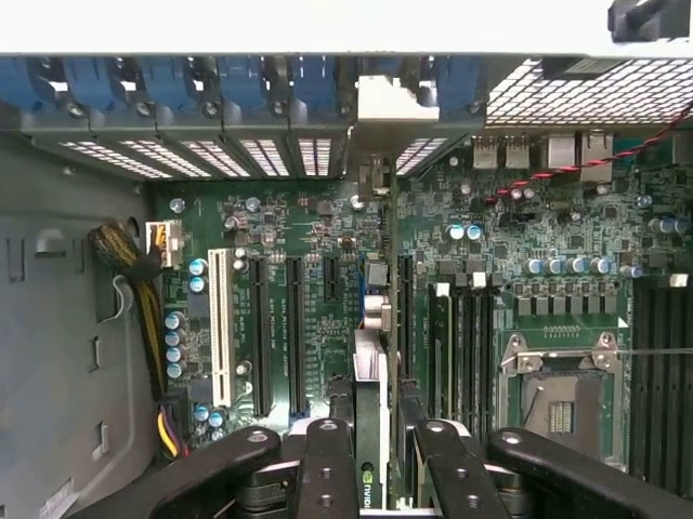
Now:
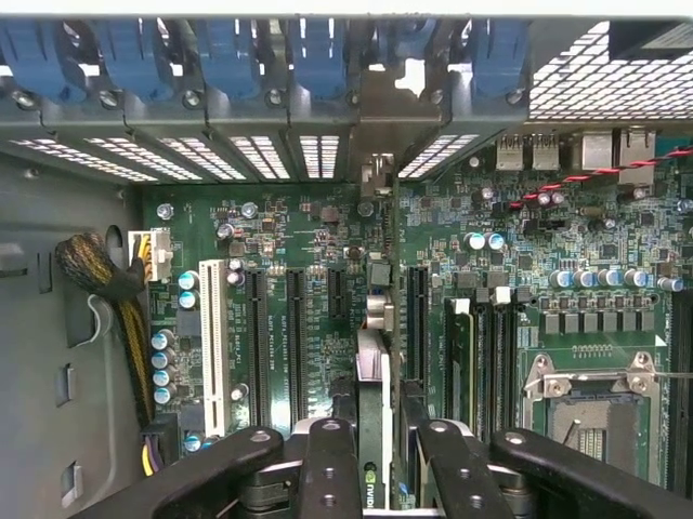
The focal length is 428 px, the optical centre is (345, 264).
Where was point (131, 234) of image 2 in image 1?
[148, 224]
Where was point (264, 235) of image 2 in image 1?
[266, 226]
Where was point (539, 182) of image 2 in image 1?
[513, 179]
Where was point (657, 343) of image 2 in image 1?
[620, 324]
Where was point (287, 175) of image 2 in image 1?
[287, 173]
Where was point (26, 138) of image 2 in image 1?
[71, 141]
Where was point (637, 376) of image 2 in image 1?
[601, 354]
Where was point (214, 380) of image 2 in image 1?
[221, 356]
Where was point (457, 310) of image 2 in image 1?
[438, 293]
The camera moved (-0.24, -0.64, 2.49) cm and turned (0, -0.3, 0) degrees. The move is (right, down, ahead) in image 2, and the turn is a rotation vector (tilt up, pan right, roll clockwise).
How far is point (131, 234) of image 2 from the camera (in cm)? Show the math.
Same point in image 1: (148, 224)
Lens distortion: small
Without the rotation = (148, 224) rotated by (0, 0.3, 0) degrees = (151, 224)
Disparity in x = 151 - 131 = 20 px
Pixels from centre = 151 - 345 = -194 px
Depth = (focal length * move right - pixels from centre * move ahead) / disparity = (428 * (-0.24) - (-194) * 2.49) / 20 = (-102.72 - (-483.06)) / 20 = 380.34 / 20 = 19.0 cm
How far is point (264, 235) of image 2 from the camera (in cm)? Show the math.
Same point in image 1: (266, 226)
Lens distortion: small
Without the rotation = (266, 226) rotated by (0, 0.3, 0) degrees = (268, 226)
Disparity in y = 226 - 235 = -9 px, too small to triangulate
Estimated depth: about 21.6 cm
